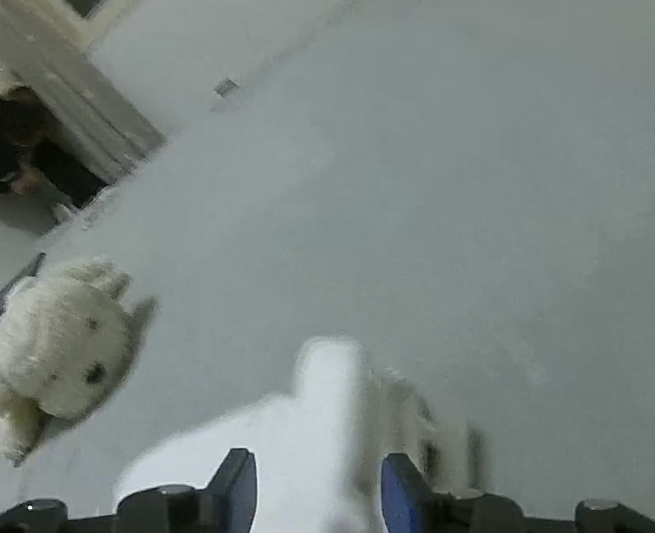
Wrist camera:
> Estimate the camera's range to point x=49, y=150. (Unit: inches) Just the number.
96.2
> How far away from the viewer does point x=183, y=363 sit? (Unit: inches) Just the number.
18.8
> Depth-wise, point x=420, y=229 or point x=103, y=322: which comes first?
point x=420, y=229
